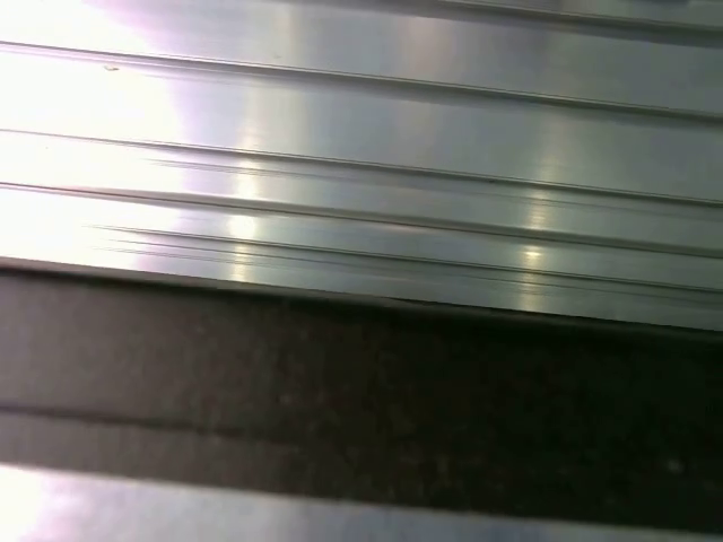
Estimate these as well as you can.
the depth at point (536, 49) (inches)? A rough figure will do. 8 inches
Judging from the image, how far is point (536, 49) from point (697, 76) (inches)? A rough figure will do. 3 inches
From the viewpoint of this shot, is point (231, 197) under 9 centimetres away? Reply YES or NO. NO
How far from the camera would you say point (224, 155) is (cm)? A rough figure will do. 21 centimetres
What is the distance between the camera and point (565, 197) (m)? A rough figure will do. 0.21 metres
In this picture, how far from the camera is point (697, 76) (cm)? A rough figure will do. 20 centimetres
